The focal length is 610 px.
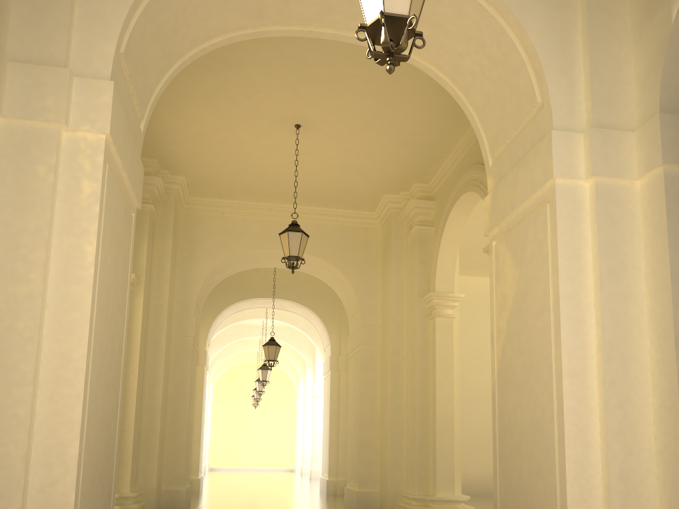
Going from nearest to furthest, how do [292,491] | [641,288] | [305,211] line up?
[641,288]
[305,211]
[292,491]

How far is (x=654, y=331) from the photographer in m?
4.79

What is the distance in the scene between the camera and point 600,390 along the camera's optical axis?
4.71 meters

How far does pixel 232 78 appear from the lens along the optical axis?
9381 millimetres

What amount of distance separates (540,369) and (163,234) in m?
8.97

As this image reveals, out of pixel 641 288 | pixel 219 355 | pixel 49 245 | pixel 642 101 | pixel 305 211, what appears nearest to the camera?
pixel 49 245

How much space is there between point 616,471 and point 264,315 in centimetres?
1915

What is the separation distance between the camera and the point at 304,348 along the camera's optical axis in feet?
87.4

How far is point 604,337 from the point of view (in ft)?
15.7

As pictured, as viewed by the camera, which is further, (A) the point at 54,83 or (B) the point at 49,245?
(A) the point at 54,83

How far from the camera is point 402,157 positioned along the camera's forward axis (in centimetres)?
1156

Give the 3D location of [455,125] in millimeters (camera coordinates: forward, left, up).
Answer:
(10469, -1909, 2083)

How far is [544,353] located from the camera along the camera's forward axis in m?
5.07

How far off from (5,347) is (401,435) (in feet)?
29.5

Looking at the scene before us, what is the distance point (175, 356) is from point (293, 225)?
4.53 meters

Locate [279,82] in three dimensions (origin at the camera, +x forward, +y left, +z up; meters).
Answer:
(9.45, 0.88, 2.48)

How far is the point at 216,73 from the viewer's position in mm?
9266

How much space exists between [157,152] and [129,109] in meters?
6.23

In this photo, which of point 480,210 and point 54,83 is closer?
point 54,83

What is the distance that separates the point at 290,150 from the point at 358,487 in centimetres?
693

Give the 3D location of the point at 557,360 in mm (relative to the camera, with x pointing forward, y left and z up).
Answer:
(4839, -1771, -855)

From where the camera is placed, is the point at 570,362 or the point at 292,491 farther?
the point at 292,491

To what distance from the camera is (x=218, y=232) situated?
13.5 m
